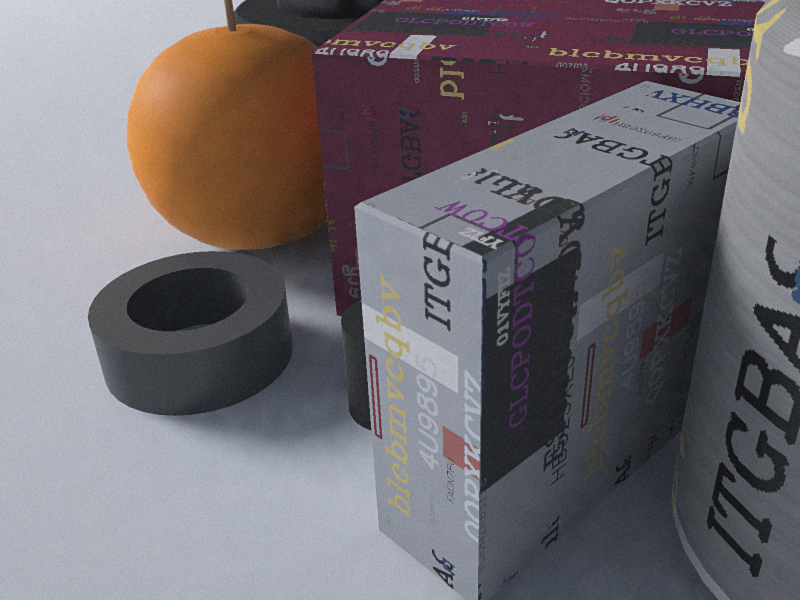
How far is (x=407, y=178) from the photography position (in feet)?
0.710

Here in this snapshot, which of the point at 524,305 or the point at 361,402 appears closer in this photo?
the point at 524,305

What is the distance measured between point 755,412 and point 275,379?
12.8 cm

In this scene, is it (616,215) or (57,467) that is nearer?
(616,215)

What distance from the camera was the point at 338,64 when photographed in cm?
20.6

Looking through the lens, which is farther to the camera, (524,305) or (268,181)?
(268,181)

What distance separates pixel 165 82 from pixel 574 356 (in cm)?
15.8

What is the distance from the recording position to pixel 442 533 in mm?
157

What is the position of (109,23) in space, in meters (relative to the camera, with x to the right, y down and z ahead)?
(-0.196, -0.186, 0.567)

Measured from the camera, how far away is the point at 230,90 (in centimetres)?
24.1

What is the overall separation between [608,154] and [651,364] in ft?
0.157

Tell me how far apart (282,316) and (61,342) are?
0.070 meters

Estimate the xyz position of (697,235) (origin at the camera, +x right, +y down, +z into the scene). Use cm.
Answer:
(5.8, -1.3, 16.5)

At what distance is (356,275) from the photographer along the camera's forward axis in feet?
0.779

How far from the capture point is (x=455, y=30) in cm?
21.7

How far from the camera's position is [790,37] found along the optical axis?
0.113 metres

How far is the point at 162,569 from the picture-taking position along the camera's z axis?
17.1cm

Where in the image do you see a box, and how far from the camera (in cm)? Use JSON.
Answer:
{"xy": [537, 324], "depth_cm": 13.6}
